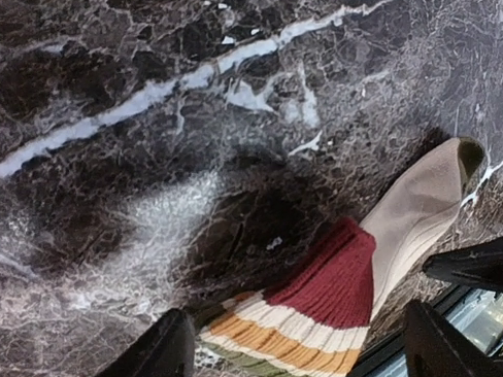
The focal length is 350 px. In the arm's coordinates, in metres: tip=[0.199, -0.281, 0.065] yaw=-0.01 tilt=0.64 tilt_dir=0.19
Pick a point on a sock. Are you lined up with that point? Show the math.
Sock: at (334, 300)
Spot straight below the gripper: (214, 237)
Gap right in the image ≈ 0.030 m
Gap up in the image ≈ -0.022 m
Image right, in the arm's axes = (cos(yaw), sin(yaw)) = (cos(-0.01), sin(-0.01)) = (1.000, -0.010)
Image up, in the arm's axes = (-sin(yaw), cos(yaw)) = (0.010, 1.000)
Move = gap right × image right + gap up × image up = 0.030 × (1.000, -0.010) + (-0.022) × (0.010, 1.000) = (0.030, -0.022) m
Target = tip + move = (0.199, -0.281) + (0.030, -0.022) = (0.229, -0.303) m
Length of the move = √(0.030² + (-0.022)²) = 0.037 m
Lined up (within 0.02 m)? 0.037 ≥ 0.02, so no
